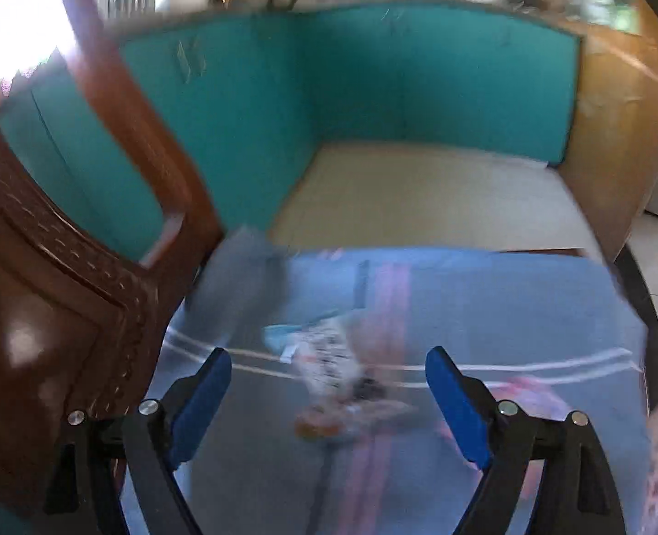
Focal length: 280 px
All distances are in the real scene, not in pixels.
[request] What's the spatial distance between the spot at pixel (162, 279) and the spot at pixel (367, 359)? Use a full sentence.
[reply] The segment joining the spot at pixel (162, 279) and the spot at pixel (367, 359) has a length of 16.6cm.
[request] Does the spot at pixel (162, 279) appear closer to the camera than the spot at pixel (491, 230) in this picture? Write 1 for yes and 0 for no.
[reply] 1
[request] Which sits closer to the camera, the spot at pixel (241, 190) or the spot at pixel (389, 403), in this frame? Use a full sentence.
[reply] In the comparison between the spot at pixel (241, 190) and the spot at pixel (389, 403), the closer to the camera is the spot at pixel (389, 403).
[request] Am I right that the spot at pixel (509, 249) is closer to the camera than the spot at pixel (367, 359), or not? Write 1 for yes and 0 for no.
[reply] 0
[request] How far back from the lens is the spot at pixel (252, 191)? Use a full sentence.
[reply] In camera coordinates, the spot at pixel (252, 191) has a depth of 83.9cm.
